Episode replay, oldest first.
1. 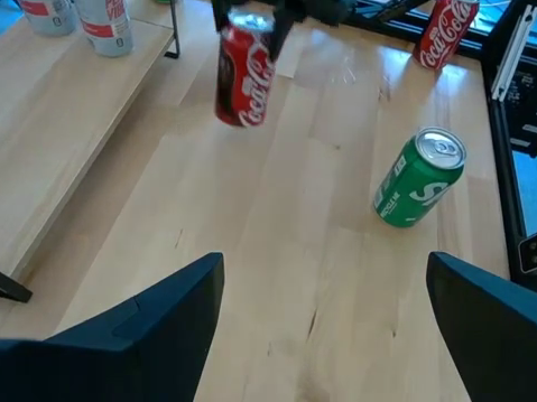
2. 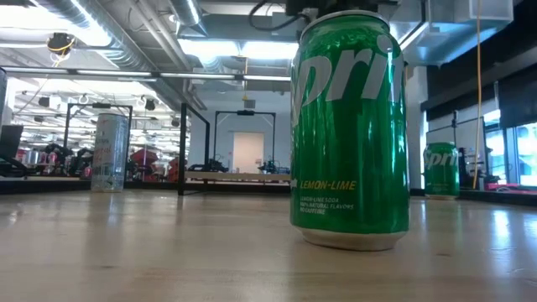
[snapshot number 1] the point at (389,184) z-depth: 41.1 cm.
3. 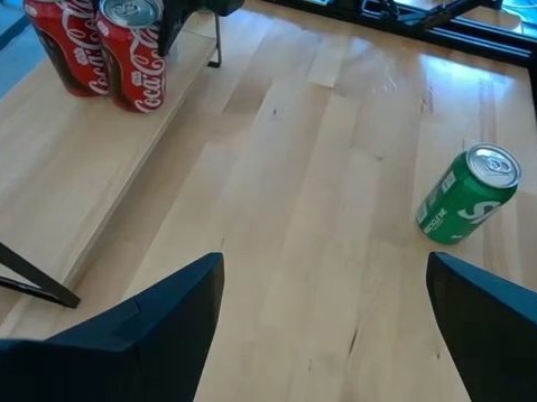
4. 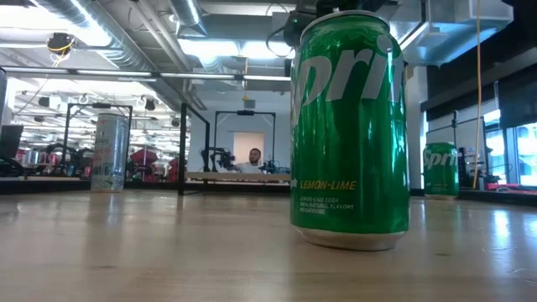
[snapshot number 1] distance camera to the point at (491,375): 7.3 cm.
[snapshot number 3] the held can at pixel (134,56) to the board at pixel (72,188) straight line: 15.3 cm.
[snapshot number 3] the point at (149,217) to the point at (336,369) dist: 26.3 cm.
